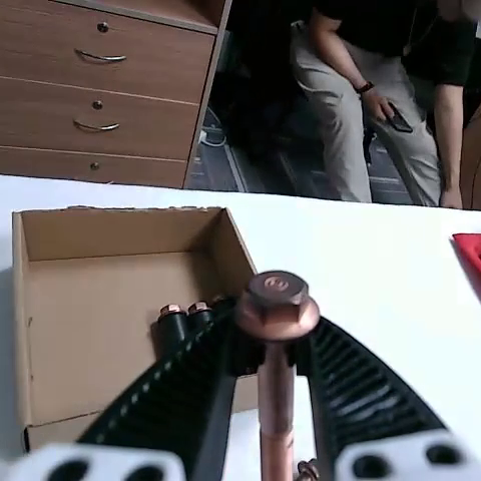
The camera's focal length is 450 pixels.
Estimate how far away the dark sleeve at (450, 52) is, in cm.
137.4
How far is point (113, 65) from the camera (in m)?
1.002
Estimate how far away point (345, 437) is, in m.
0.083
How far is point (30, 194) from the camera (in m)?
0.384
